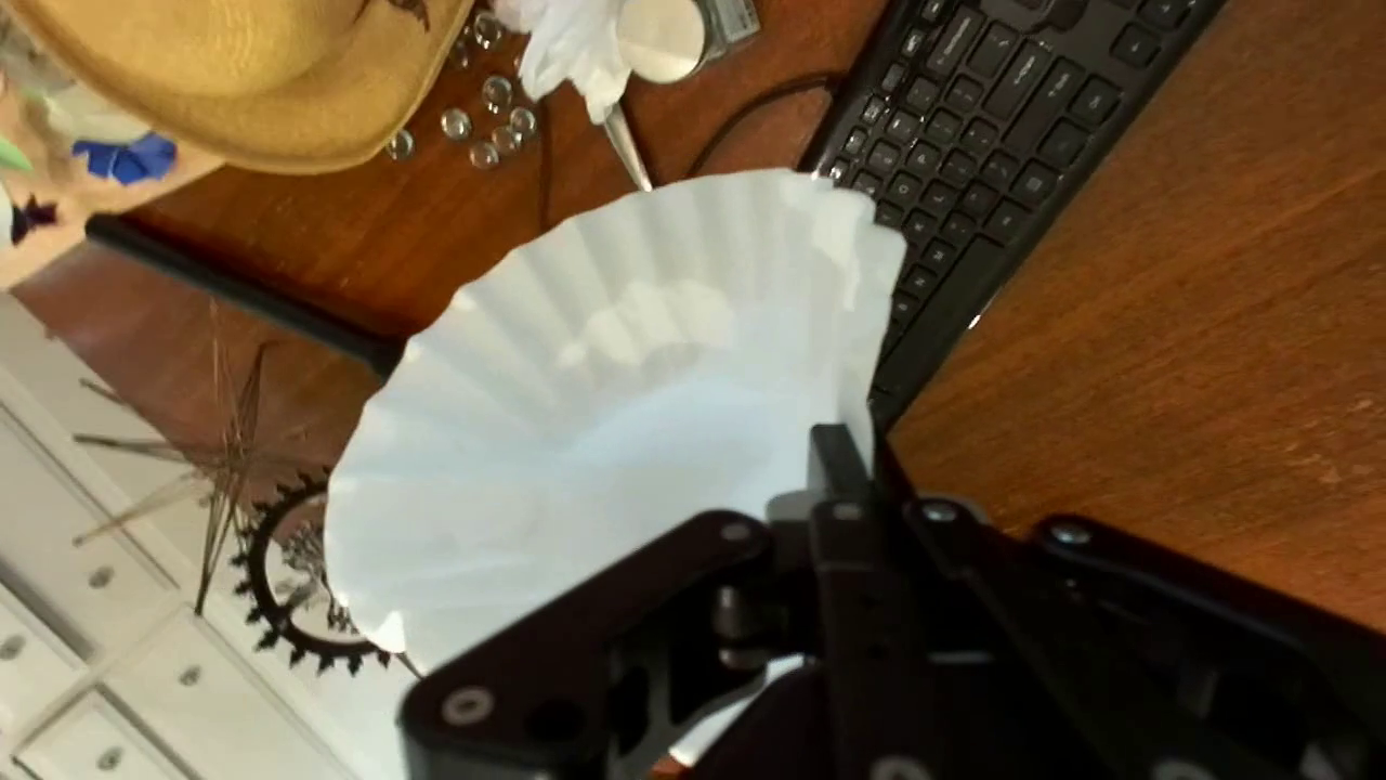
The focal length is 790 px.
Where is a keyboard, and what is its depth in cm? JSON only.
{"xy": [998, 88], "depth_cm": 40.6}
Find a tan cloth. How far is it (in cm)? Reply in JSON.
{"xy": [60, 182], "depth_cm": 56.8}
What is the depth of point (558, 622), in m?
0.10
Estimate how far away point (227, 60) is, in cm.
41.1
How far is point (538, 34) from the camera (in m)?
0.44
